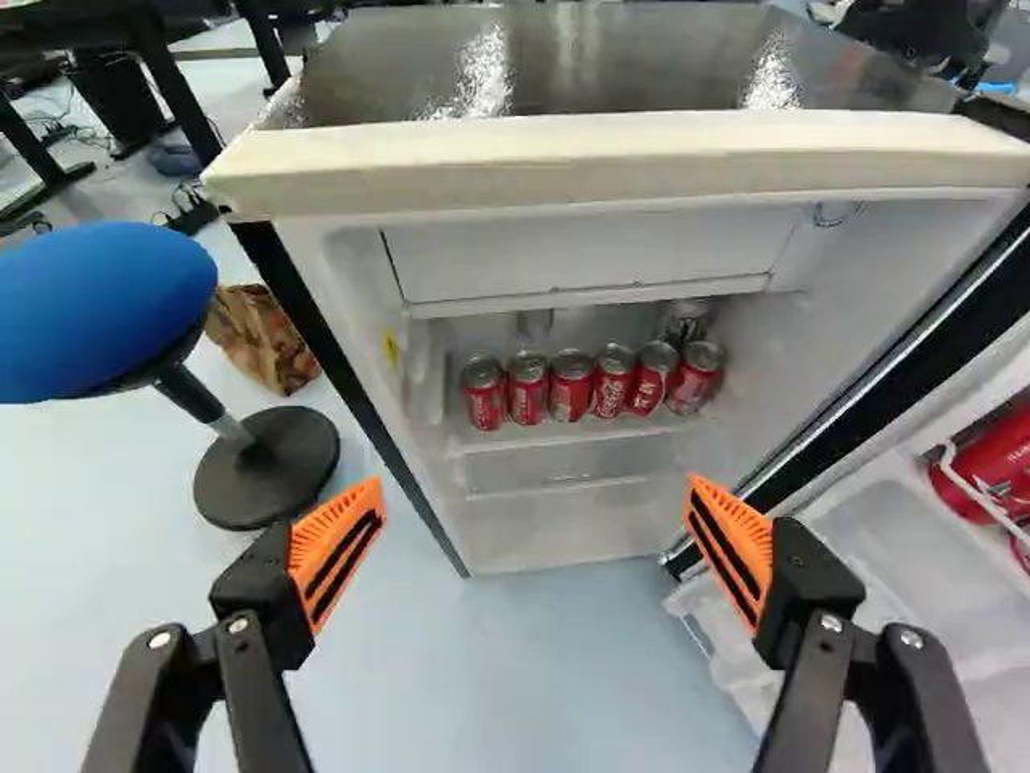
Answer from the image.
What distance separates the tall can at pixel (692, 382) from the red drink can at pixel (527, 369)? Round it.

about 0.22 m

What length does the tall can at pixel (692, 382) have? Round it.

about 0.11 m

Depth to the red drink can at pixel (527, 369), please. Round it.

about 0.49 m

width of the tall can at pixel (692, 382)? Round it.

about 0.06 m

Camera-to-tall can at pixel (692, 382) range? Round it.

about 0.51 m

